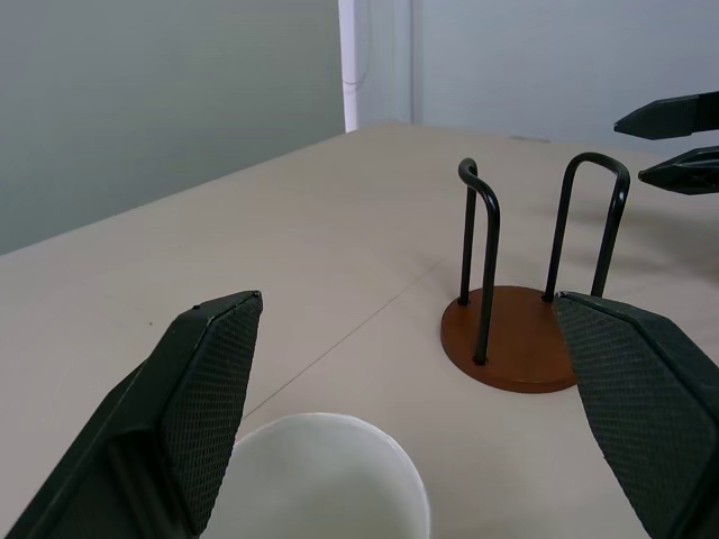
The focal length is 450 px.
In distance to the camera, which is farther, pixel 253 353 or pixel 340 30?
pixel 340 30

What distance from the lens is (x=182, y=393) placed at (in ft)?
0.206

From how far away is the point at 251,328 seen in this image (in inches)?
3.76

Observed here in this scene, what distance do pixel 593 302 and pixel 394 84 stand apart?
1046 millimetres

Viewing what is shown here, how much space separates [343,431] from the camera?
0.476ft

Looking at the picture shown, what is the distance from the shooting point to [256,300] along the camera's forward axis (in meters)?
0.100

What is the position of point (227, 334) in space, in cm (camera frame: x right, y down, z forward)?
(-2.4, 1.2, 8.0)

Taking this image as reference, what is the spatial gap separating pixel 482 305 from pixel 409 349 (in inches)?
2.59

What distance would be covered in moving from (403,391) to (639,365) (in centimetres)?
21.0

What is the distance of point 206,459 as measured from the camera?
0.231 feet

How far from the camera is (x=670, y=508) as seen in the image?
66mm

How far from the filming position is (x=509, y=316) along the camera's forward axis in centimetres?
31.8

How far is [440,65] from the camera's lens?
95.3cm

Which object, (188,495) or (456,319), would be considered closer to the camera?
(188,495)

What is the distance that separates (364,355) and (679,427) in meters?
0.247

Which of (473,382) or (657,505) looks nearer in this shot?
(657,505)

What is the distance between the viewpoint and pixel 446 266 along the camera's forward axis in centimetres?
39.3

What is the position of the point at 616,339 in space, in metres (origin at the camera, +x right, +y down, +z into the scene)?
(0.046, 0.013, 0.079)

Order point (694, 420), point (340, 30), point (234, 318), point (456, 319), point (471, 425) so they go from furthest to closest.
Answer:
point (340, 30), point (456, 319), point (471, 425), point (234, 318), point (694, 420)

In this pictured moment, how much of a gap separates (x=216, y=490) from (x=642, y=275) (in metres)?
0.374

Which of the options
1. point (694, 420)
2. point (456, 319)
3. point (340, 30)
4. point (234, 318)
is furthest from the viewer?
point (340, 30)

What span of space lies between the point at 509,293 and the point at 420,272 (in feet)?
0.262

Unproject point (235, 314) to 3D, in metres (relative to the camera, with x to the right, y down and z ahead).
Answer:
(-0.024, 0.009, 0.085)
